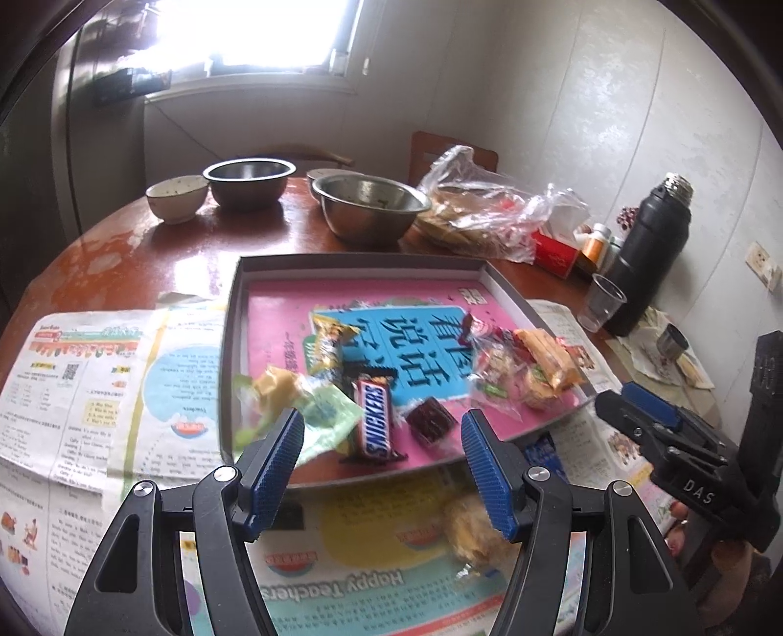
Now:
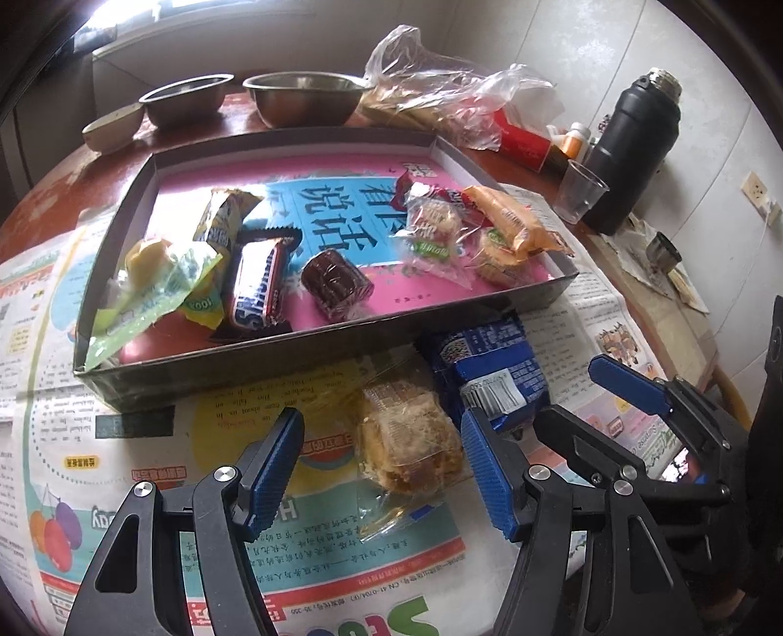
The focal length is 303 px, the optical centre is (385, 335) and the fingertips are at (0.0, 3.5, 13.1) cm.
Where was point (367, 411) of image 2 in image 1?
[459, 513]
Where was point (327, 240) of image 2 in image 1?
[413, 375]
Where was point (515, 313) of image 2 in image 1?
[549, 433]
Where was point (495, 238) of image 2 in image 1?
[538, 375]
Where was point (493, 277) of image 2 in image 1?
[534, 404]
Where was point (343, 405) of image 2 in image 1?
[437, 507]
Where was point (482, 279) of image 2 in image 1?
[527, 407]
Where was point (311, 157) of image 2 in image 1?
[383, 280]
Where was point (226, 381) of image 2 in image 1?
[348, 490]
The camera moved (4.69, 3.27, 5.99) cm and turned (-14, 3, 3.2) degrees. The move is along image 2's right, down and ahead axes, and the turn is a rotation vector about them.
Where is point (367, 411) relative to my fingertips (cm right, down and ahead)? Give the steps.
Same point in image 1: (459, 513)
Lens distortion: too large to triangulate
Estimated depth ~ 11.4 cm
Right of the camera = (x - centre x) * depth / focal length = (367 - 385) * 11.4 / 303 = -0.7 cm
Down from the camera = (y - centre y) * depth / focal length = (411 - 335) * 11.4 / 303 = 2.9 cm
Offset = (right, down, depth) - fingertips = (-0.7, 2.9, 11.4) - (0.0, 3.5, 13.1) = (-0.7, -0.6, -1.7) cm
Between the fingers? yes
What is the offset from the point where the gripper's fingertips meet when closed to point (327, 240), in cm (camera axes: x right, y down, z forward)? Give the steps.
Same point in image 1: (413, 375)
Lens distortion: small
With the camera's turn undone = (413, 375) rotated by (14, -3, -3.2) degrees = (397, 299)
Disparity in x = 397 - 327 = 70 px
Pixels from centre = 397 - 385 = 12 px
Depth = (focal length * move right - pixels from centre * move ahead) / disparity = (303 * 4.69 - 12 * 5.99) / 70 = (1421.07 - 71.88) / 70 = 1349.19 / 70 = 19.3 cm
Right of the camera ~ -3.9 cm
Down from the camera ~ -6.3 cm
Offset = (right, down, depth) - fingertips = (-3.9, -6.3, 19.3) - (0.0, 3.5, 13.1) = (-3.9, -9.8, 6.2) cm
Between the fingers? no
